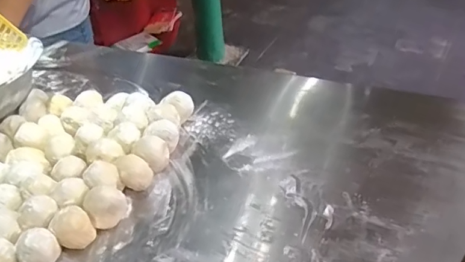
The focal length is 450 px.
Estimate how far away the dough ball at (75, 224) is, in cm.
58.8
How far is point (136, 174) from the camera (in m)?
0.639
